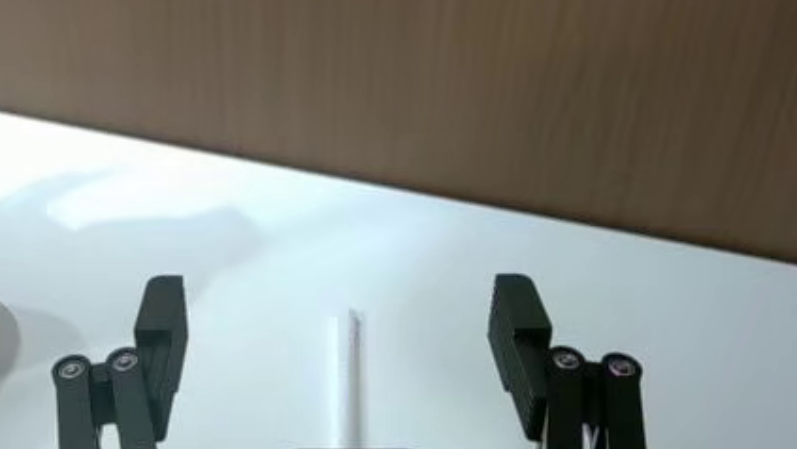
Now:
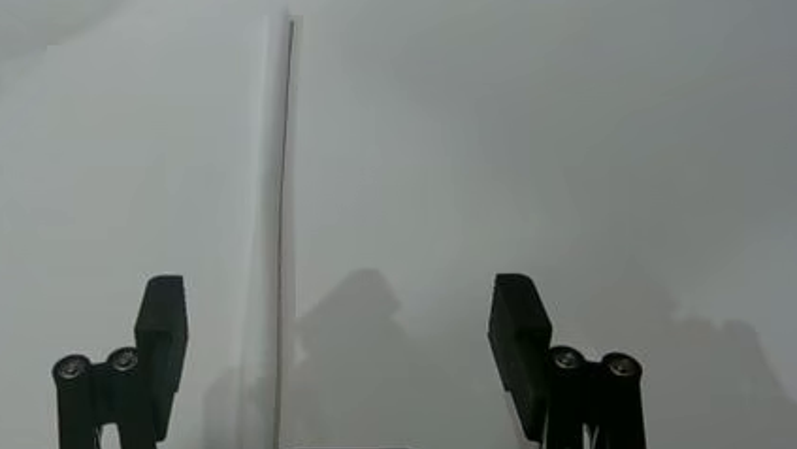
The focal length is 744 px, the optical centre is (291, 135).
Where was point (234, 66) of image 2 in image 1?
[304, 363]
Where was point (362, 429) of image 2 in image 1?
out of view
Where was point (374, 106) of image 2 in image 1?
[433, 409]
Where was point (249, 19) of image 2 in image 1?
[316, 316]
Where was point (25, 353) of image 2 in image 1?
out of view
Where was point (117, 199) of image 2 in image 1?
out of view
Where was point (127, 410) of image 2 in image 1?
on the gripper
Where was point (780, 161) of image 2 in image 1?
out of view
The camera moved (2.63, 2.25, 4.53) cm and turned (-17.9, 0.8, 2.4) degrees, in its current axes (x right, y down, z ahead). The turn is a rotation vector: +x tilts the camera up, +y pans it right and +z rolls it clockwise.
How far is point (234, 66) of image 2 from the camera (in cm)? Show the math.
Match in image 1: (304, 363)
Lens distortion: small
Without the rotation = (304, 363) rotated by (17.9, -0.8, -2.4) degrees = (298, 123)
Disparity in x = 298 - 234 = 64 px
Pixels from centre = 298 - 291 = 7 px
Depth = (focal length * move right - pixels from centre * move ahead) / disparity = (744 * 2.63 - 7 * 4.53) / 64 = (1956.72 - 31.71) / 64 = 1925.01 / 64 = 30.1 cm
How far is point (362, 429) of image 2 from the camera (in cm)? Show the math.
Match in image 1: out of view, so can't triangulate
Estimated depth: about 20.2 cm
